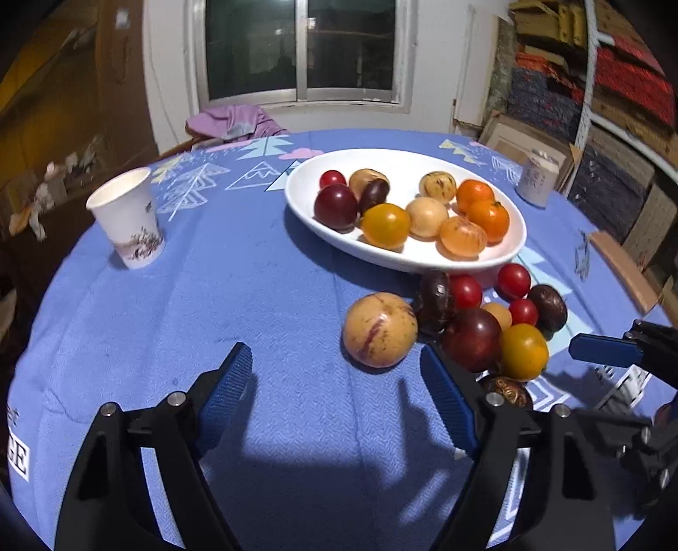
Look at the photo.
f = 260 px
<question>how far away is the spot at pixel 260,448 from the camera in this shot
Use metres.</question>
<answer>Approximately 0.111 m.</answer>
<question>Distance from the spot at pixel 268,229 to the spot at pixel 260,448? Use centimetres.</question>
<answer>Approximately 19.4 cm.</answer>
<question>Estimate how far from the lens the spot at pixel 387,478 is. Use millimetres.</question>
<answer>Approximately 101 mm.</answer>
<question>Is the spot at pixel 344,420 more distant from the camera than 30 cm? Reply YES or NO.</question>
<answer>NO.</answer>
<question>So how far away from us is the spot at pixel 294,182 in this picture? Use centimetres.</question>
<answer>Approximately 25.0 cm.</answer>
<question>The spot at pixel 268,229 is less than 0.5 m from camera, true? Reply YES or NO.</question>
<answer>YES.</answer>
